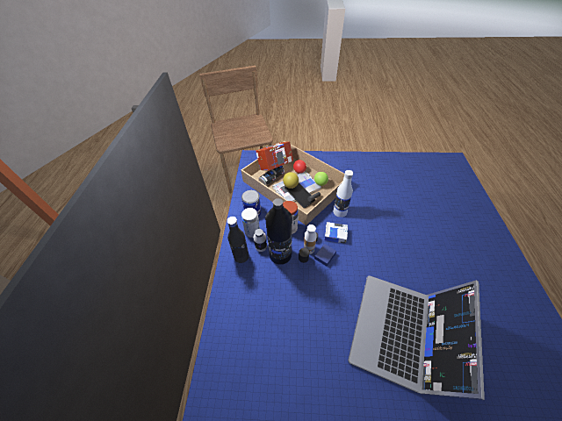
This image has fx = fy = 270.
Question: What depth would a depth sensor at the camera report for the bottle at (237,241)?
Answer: About 93.1 cm

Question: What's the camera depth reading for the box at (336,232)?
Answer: About 108.1 cm

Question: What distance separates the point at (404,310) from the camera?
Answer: About 89.8 cm

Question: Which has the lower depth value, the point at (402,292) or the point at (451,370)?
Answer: The point at (451,370)

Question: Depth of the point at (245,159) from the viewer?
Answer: About 143.4 cm

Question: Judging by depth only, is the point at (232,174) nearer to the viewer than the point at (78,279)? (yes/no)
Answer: No

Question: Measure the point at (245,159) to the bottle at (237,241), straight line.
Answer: About 63.1 cm

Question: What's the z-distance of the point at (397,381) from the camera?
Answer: About 77.2 cm

